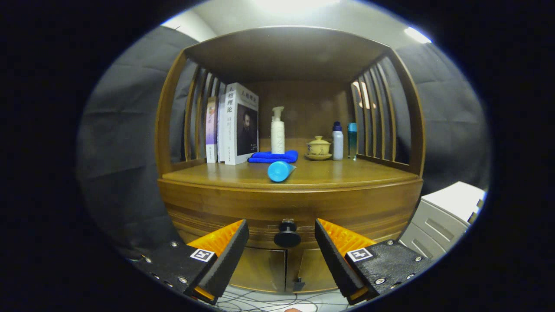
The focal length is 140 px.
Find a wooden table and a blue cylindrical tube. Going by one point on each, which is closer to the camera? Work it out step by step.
Wooden table: at (347, 175), depth ≈ 24.1 cm
Blue cylindrical tube: at (280, 170), depth ≈ 20.6 cm
Comparison: 20.6 < 24.1
Closer: blue cylindrical tube
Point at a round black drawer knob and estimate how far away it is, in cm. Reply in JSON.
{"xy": [287, 236], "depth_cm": 15.6}
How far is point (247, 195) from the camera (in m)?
0.196
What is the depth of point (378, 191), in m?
0.183
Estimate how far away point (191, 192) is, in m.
0.203
